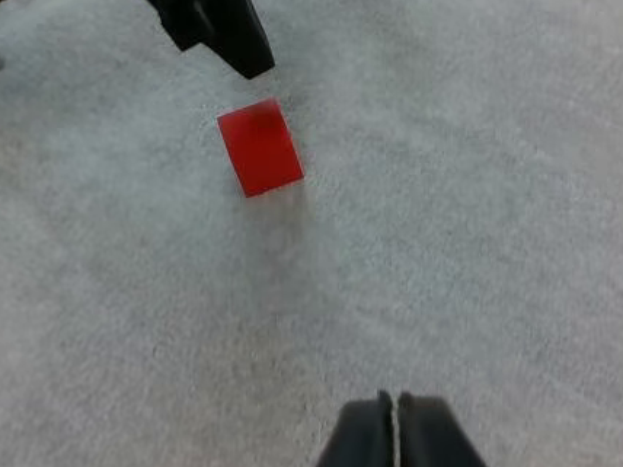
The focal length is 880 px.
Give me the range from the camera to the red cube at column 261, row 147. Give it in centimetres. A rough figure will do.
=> 54 cm, roughly.
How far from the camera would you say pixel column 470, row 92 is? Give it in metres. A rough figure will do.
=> 0.58 m or so.
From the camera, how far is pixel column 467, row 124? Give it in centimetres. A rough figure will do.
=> The camera is 56 cm from pixel column 467, row 124.
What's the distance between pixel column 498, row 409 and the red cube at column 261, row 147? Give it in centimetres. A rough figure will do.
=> About 21 cm, straight-line.
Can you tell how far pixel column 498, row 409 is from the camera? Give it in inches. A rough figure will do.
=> I'd estimate 18 in.
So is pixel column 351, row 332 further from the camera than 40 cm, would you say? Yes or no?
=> Yes
